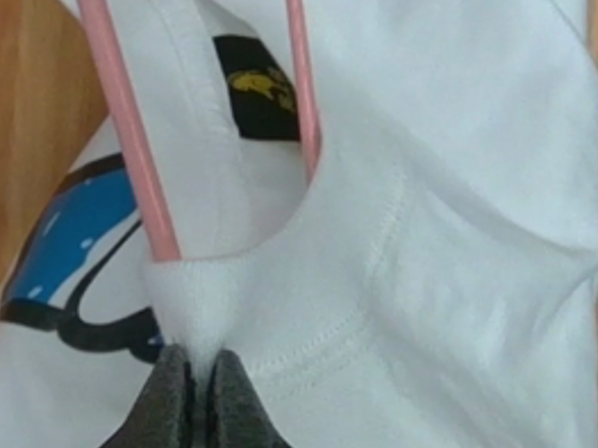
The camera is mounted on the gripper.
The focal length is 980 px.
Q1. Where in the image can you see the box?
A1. not in the image

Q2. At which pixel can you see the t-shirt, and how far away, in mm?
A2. 453,42, 281 millimetres

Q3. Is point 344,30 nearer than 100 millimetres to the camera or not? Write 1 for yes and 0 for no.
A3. 0

